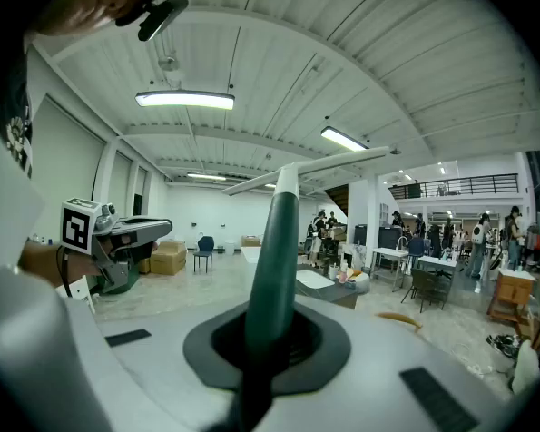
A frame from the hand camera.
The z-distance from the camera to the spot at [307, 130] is 2.25 m.
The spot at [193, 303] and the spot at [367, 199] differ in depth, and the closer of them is the spot at [193, 303].
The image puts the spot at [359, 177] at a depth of 3.54 m.
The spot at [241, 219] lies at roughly 5.64 m from the camera.
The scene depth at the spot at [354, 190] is 4.11 m.
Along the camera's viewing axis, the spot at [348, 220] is 4.08 m out.
